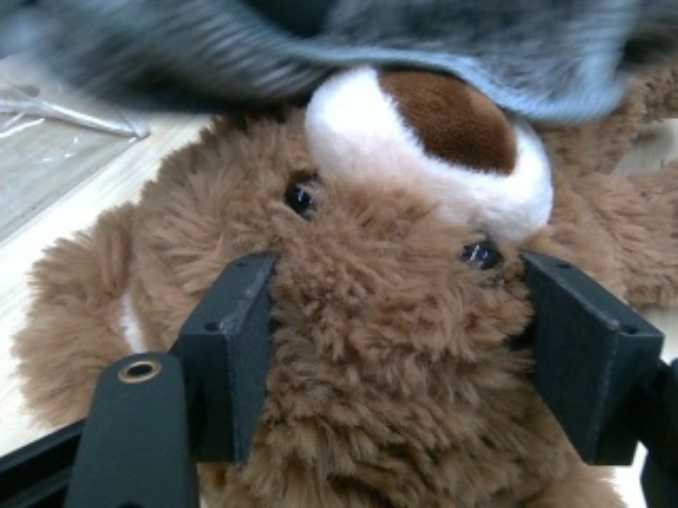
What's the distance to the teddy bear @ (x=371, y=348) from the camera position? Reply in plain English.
That's 8 centimetres.
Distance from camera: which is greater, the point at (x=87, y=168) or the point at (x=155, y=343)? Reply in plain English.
The more distant is the point at (x=87, y=168).
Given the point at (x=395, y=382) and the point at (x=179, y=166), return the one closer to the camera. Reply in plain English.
It looks like the point at (x=395, y=382) is nearer.
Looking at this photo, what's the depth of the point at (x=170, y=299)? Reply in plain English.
Roughly 10 centimetres from the viewpoint.
